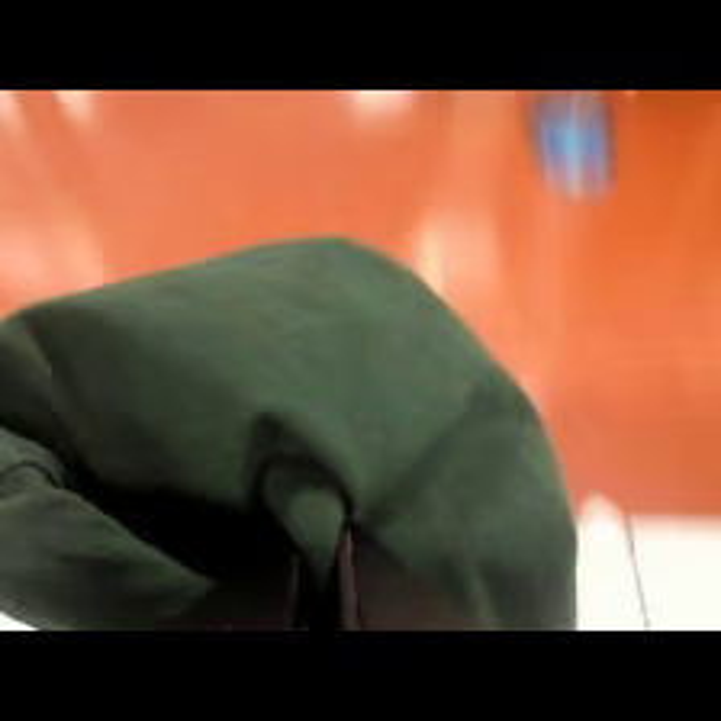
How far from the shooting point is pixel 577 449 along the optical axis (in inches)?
26.09
